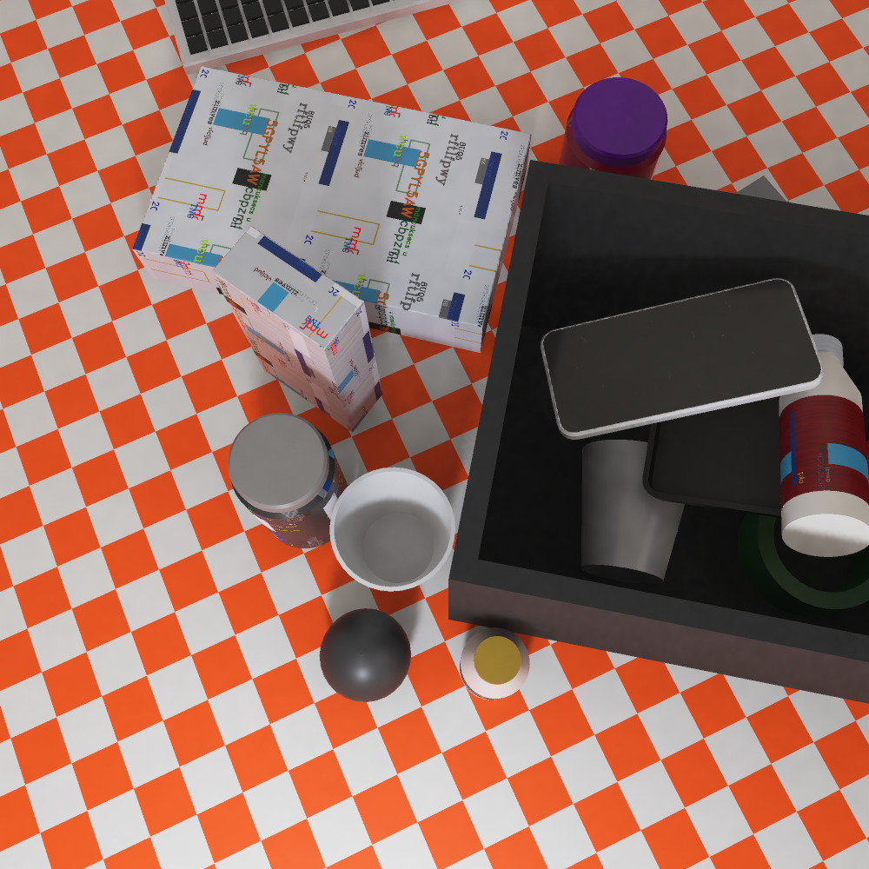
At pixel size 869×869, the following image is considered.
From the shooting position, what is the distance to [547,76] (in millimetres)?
846

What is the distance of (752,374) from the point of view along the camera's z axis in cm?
56.0

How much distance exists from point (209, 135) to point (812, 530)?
0.555 m

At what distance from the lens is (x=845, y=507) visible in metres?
0.507

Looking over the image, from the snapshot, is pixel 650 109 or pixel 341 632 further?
pixel 650 109

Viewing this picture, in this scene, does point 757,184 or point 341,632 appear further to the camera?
point 757,184

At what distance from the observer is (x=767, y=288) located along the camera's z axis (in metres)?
0.581

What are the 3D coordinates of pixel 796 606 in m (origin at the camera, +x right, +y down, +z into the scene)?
(0.262, 0.124, 0.677)

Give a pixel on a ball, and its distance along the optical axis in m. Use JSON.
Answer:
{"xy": [365, 655], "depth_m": 0.638}

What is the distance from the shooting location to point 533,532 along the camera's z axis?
0.724 metres

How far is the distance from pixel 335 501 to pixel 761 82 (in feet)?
1.792

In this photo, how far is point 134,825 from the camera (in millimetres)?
670

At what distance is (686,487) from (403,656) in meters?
0.227

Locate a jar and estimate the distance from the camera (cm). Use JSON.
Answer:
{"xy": [287, 478], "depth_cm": 59.9}

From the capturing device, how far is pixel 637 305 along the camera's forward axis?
27.47 inches

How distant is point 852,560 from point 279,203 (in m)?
0.527

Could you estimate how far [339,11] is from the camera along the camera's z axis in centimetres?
84.9

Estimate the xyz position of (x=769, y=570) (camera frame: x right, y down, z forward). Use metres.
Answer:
(0.238, 0.097, 0.665)
